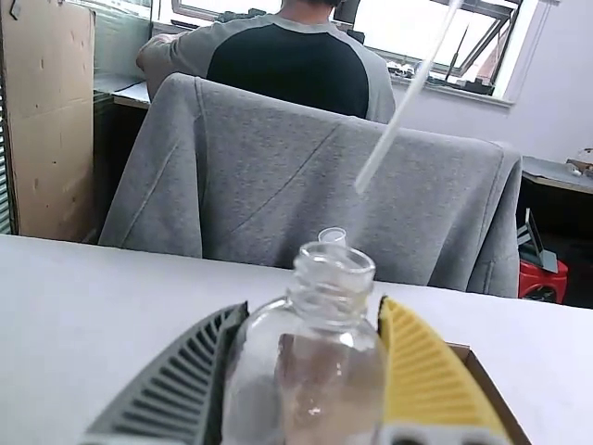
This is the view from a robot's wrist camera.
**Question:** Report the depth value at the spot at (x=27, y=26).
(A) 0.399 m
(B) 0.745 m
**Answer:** B

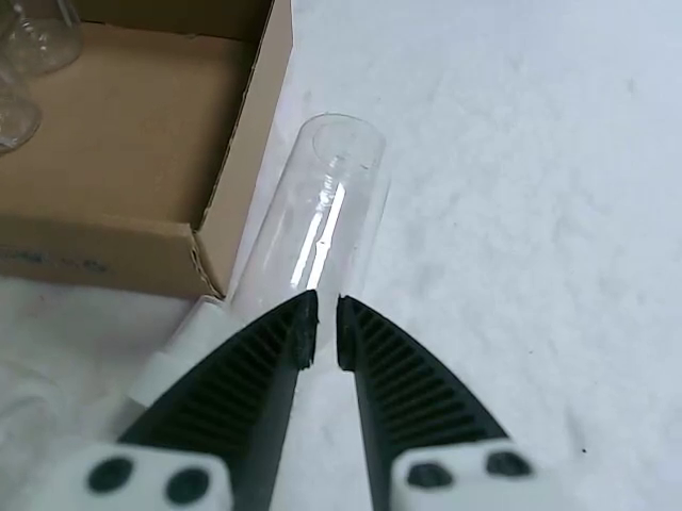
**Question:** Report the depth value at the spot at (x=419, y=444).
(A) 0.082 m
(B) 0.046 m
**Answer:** A

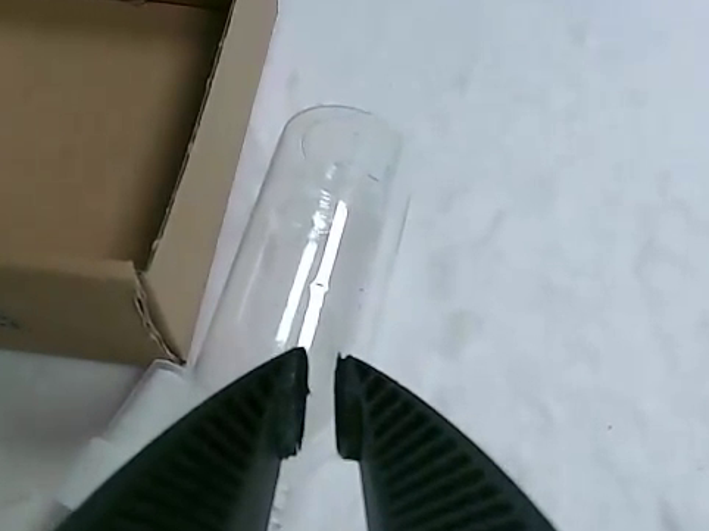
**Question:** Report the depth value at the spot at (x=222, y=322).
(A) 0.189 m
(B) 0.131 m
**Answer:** A

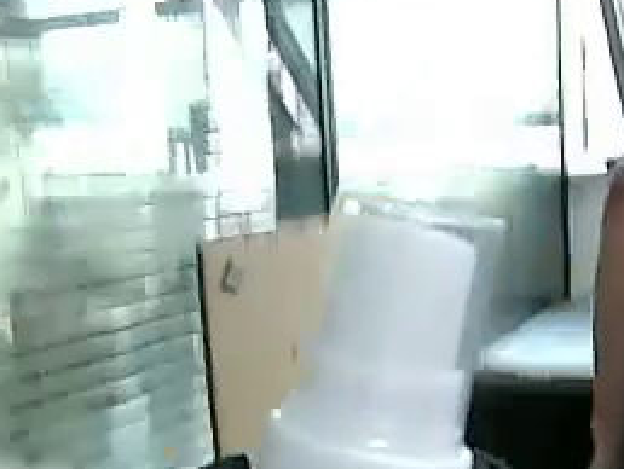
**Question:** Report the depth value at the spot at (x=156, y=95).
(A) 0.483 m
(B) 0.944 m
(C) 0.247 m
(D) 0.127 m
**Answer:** B

